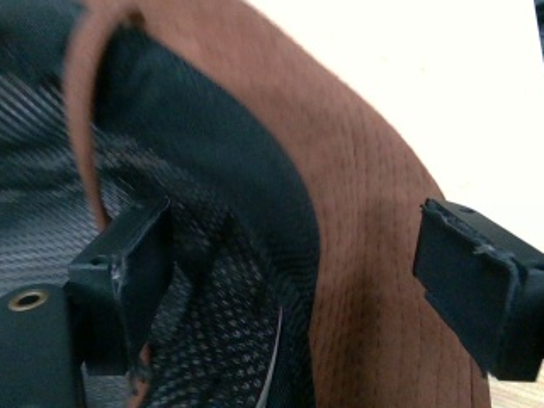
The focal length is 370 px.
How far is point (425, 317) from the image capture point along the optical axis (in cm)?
11.0

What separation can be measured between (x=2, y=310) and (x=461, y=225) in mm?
92

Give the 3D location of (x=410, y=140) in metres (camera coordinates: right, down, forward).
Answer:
(0.064, -0.030, 0.173)

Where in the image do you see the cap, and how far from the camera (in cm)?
(373, 221), 12.3 cm

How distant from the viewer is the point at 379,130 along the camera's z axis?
0.427ft

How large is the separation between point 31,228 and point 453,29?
8.93 inches

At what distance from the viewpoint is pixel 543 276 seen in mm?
65

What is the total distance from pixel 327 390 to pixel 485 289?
5.8cm

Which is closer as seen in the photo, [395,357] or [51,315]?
[51,315]

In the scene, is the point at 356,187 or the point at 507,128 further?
the point at 507,128

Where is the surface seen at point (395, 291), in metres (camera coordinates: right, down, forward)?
(0.038, 0.027, 0.115)

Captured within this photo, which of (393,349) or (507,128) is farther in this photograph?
(507,128)

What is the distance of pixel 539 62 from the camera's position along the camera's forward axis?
0.20m

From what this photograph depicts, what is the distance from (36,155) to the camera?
0.463ft

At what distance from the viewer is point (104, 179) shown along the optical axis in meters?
0.13

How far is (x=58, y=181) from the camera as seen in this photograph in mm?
148

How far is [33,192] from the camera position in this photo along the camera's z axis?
0.15m

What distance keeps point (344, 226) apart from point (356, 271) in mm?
15
